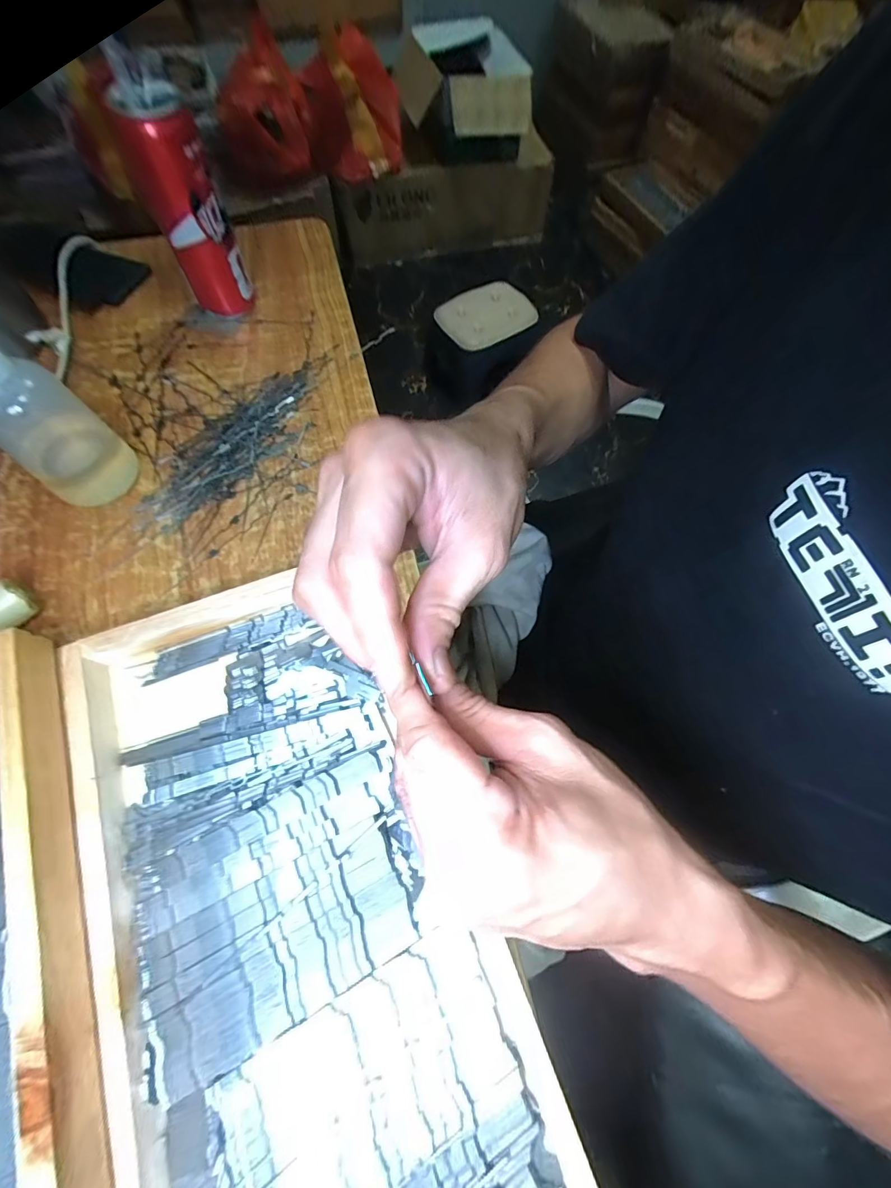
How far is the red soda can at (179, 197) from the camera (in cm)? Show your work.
Opposite edges: (138, 84), (231, 318)
Physical size ≈ 21.5 cm
Size in pixels = √((231 - 138)² + (318 - 84)²) = 252 px
Focal length ≈ 440 px
Depth = focal length × physical size / size in pixels = 440 × 21.5 / 252 = 37.5 cm
